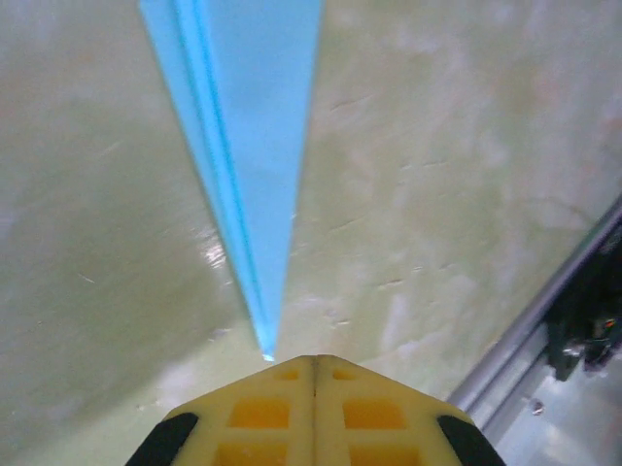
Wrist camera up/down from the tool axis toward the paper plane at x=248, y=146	up
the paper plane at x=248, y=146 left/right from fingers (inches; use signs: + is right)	-0.7
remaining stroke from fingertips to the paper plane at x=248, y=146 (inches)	1.2
